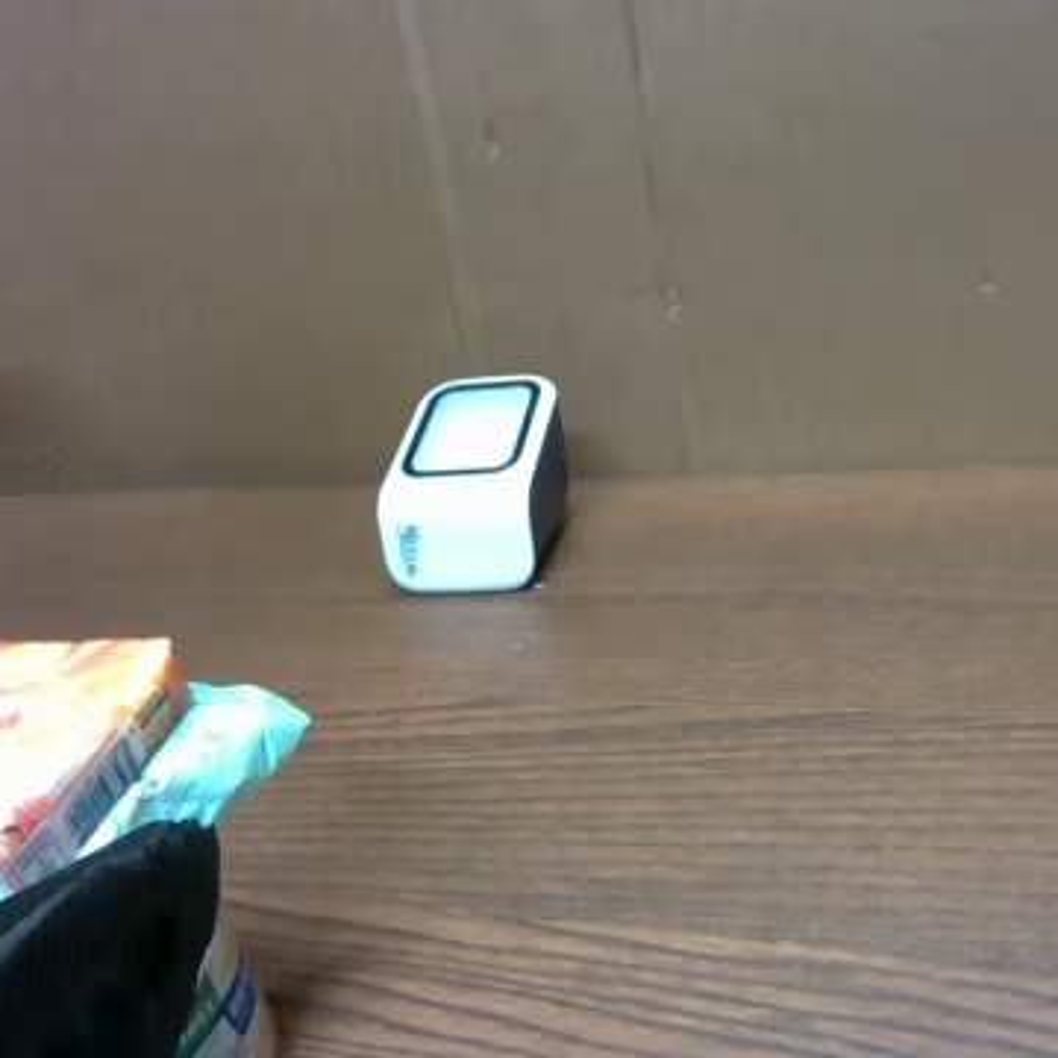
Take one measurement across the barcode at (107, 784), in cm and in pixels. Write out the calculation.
True span ≈ 2.3 cm
Edge pixels: (70, 831), (134, 751)
Span in pixels = sqrt((134 - 70)^2 + (831 - 751)^2) = 102 px
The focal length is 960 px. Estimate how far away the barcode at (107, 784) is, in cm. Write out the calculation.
Depth = focal length * true span / span in pixels = 960 * 2.3 / 102 = 21.6 cm
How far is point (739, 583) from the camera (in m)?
0.515
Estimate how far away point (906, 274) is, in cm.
56.8
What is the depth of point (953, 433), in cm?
60.4
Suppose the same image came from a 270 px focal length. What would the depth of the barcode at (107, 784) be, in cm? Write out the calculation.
Depth = focal length * true span / span in pixels = 270 * 2.3 / 102 = 6.1 cm
